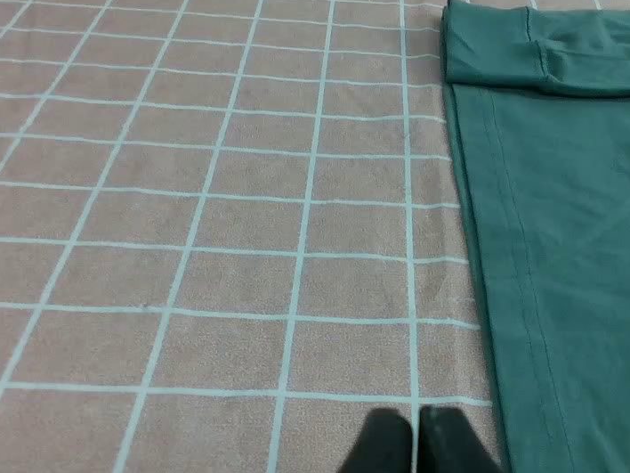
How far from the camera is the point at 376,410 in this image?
0.905ft

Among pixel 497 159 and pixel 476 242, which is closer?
pixel 476 242

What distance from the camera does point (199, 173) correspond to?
1.286 ft

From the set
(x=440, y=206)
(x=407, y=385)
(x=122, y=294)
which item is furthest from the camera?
(x=440, y=206)

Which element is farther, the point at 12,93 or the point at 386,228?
the point at 12,93

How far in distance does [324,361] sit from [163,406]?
0.192 feet

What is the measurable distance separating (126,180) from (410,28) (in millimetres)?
235

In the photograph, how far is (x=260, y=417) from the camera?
0.28 metres

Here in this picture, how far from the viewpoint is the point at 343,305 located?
320mm

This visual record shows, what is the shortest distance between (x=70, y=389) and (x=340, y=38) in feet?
1.00

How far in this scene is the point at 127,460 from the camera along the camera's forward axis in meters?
0.26

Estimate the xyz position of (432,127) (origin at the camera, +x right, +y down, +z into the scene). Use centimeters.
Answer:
(6.3, -5.8, 42.9)

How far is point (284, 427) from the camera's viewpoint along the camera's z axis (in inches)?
10.74

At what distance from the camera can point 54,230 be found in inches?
14.04

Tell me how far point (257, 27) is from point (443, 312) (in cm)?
27.5

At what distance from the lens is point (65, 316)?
0.32 meters

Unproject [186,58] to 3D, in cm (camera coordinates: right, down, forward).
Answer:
(-7.4, -10.4, 48.5)

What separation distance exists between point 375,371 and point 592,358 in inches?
3.26

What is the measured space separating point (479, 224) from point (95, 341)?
170mm

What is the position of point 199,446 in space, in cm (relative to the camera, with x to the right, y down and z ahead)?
(-3.8, 6.9, 26.7)

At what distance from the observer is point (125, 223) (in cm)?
36.0

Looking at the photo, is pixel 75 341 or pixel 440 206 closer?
pixel 75 341

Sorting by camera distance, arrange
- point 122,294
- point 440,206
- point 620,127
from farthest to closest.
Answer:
point 620,127, point 440,206, point 122,294
